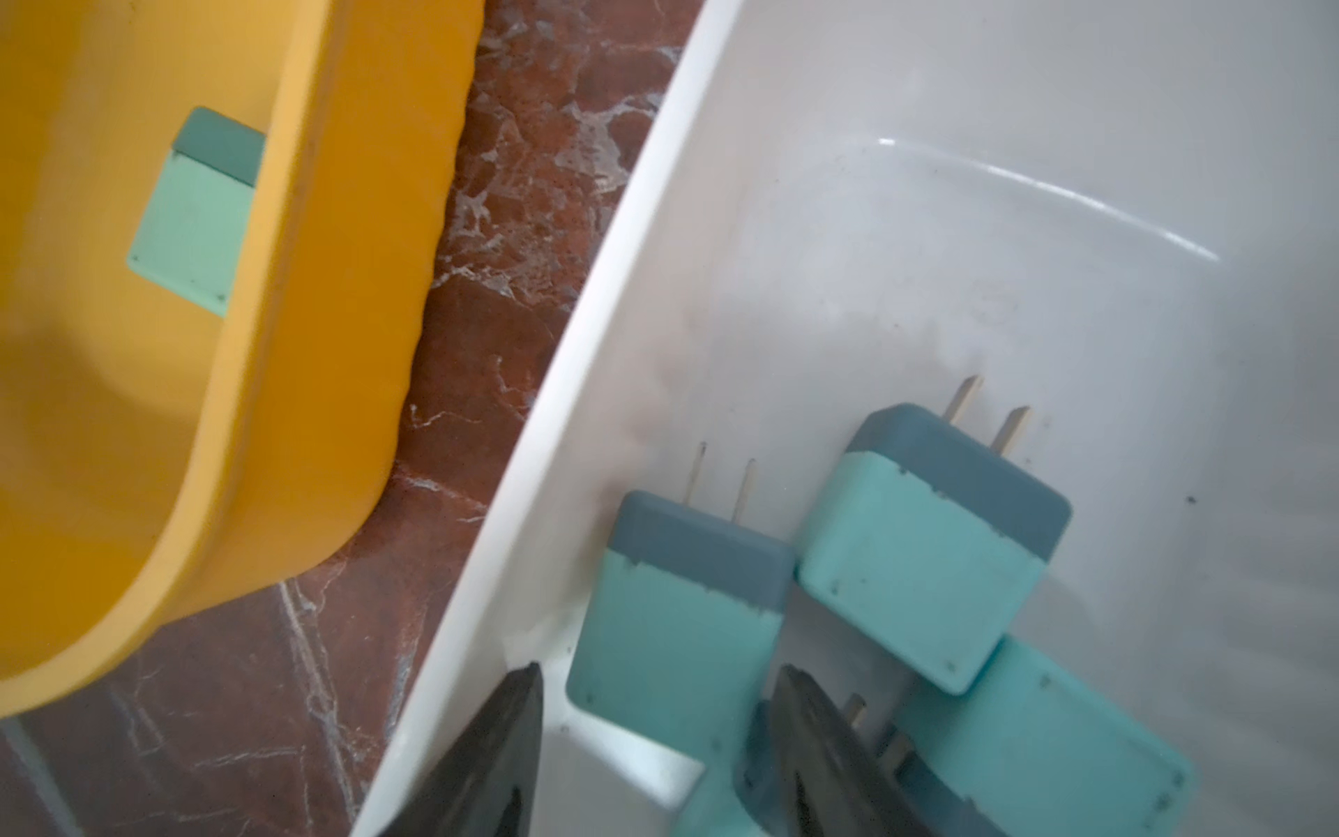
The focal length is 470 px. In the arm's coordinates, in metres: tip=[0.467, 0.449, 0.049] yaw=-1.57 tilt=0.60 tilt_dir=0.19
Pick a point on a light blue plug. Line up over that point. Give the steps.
Light blue plug: pixel (674, 616)
Going straight down, the gripper lands at: (660, 679)
Error right in the image ≈ 0.003 m
Error up in the image ≈ 0.013 m
Image right, in the arm's axes = (cos(yaw), sin(yaw)) = (cos(-1.57), sin(-1.57)) = (0.001, -1.000)
Image up, in the arm's axes = (-sin(yaw), cos(yaw)) = (1.000, 0.001)
Move = error right · image right + error up · image up = 0.003 · (0.001, -1.000) + 0.013 · (1.000, 0.001) = (0.013, -0.003) m
New position = tip + move = (0.467, 0.449) + (0.013, -0.003) = (0.480, 0.446) m
Length of the move = √(0.013² + (-0.003)²) = 0.013 m
Lined up to begin with (within 0.02 m)? 0.013 < 0.02, so yes
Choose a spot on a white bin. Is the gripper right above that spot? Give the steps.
White bin: pixel (868, 254)
Going straight down, the gripper lands at: (660, 679)
Error right in the image ≈ 0.055 m
Error up in the image ≈ 0.099 m
Image right, in the arm's axes = (cos(yaw), sin(yaw)) = (cos(-1.57), sin(-1.57)) = (0.001, -1.000)
Image up, in the arm's axes = (-sin(yaw), cos(yaw)) = (1.000, 0.001)
Move = error right · image right + error up · image up = 0.055 · (0.001, -1.000) + 0.099 · (1.000, 0.001) = (0.099, -0.055) m
New position = tip + move = (0.467, 0.449) + (0.099, -0.055) = (0.566, 0.394) m
Length of the move = √(0.099² + (-0.055)²) = 0.113 m
Lined up (within 0.02 m)? 0.113 ≥ 0.02, so no
